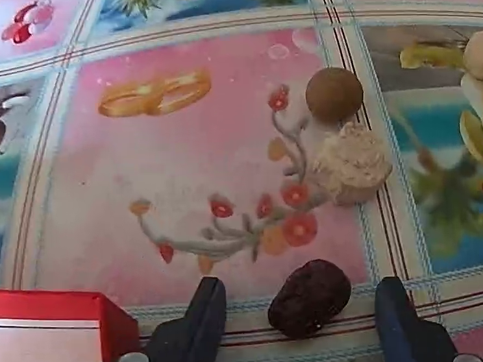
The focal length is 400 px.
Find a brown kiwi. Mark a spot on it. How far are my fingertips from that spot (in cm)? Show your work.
Where the fingertips would meet: at (298, 292), depth ≈ 13.1 cm
Brown kiwi: at (334, 93), depth ≈ 14.6 cm
Ahead = object depth - fingertip depth = 14.6 - 13.1 = 1.5 cm
Right of the fingertips ≈ 1.4 cm
Down from the fingertips ≈ -7.0 cm
Total distance = √(ahead² + right² + down²) = √(1.5² + 1.4² + (-7.0)²) = 7.3 cm
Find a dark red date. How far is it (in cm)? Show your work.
Location: (309, 298)
Edges: (286, 337), (334, 264)
Size in pixels = √((334 - 286)² + (337 - 264)²) = 87 px
True size ≈ 2.6 cm
Depth = focal length · true size / size in pixels = 400 · 2.6 / 87 = 12.0 cm
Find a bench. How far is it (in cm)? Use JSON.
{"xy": [185, 176], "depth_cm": 14.8}
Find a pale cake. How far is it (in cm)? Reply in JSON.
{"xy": [352, 173], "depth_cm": 12.9}
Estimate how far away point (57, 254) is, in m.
0.131
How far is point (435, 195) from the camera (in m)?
0.143
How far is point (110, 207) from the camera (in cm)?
14.1
